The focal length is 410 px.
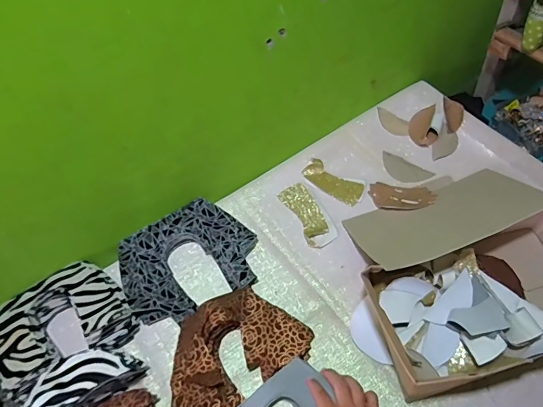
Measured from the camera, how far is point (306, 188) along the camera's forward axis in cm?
77.4

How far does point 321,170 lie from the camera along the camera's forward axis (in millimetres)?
774

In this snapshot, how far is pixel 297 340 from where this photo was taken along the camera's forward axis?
60.0 cm

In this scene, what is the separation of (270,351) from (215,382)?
0.258ft

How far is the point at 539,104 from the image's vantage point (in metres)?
0.919

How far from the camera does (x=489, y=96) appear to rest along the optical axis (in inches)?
40.35

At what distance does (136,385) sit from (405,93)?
2.490 feet

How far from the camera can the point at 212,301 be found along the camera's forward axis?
624mm

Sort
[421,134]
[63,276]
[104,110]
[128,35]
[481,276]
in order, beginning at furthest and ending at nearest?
[421,134]
[63,276]
[481,276]
[104,110]
[128,35]

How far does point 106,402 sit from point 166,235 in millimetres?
242

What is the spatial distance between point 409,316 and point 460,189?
267 millimetres

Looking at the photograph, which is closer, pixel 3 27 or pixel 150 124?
pixel 3 27

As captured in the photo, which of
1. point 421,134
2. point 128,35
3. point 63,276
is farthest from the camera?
point 421,134

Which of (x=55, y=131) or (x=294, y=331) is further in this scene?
(x=294, y=331)

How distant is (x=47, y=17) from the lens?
1.531 ft

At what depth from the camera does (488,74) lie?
98.6 centimetres

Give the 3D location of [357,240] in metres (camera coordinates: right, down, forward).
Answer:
(0.152, 0.064, 0.696)

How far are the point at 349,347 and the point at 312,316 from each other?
0.241ft

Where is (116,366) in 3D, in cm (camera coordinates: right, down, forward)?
(-18.2, 20.0, 56.9)

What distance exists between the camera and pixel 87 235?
2.283 feet

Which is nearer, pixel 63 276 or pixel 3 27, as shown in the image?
pixel 3 27

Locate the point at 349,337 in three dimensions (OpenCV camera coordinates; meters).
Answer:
(0.120, 0.201, 0.613)

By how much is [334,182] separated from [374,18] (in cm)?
32.2
